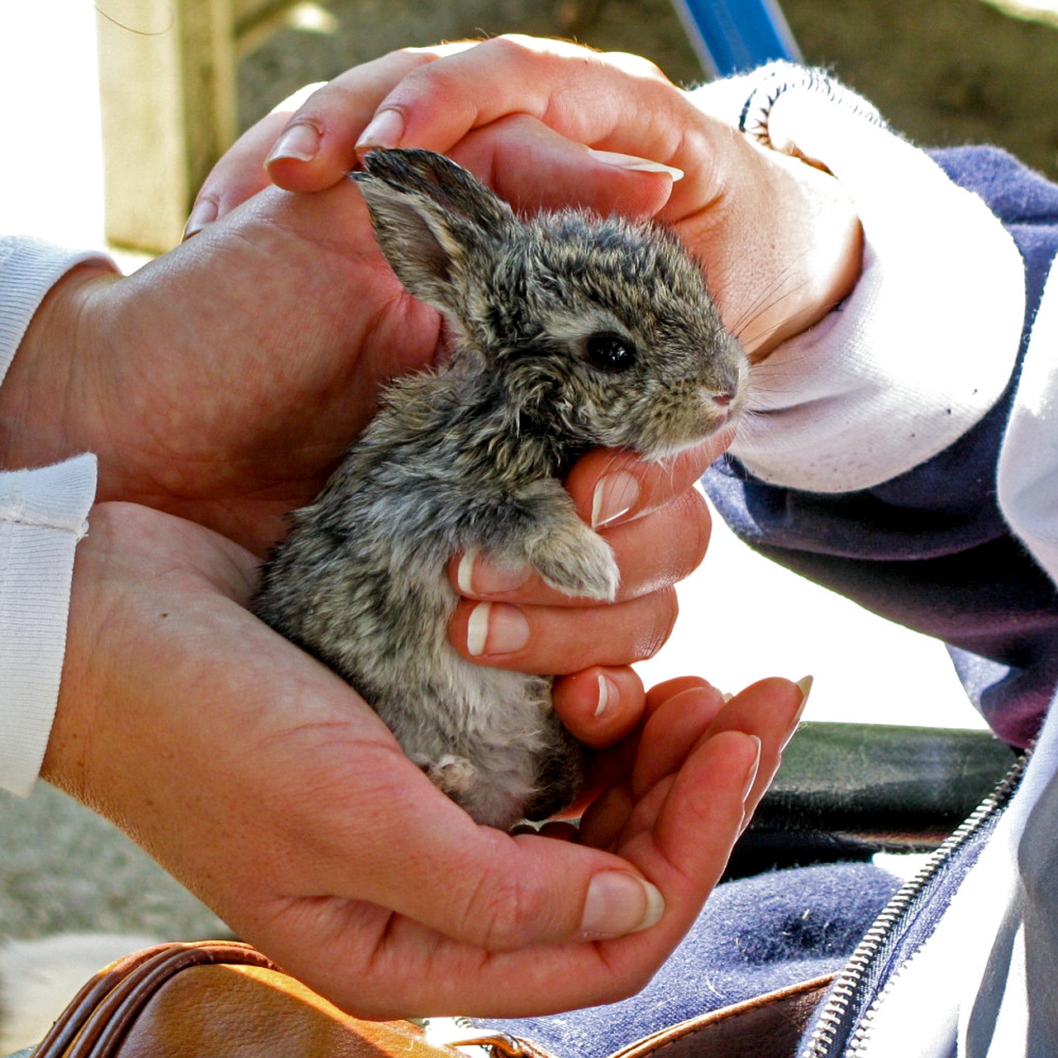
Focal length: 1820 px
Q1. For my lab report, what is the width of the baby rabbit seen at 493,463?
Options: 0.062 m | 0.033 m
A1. 0.062 m

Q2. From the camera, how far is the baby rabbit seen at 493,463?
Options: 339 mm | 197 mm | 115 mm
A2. 339 mm

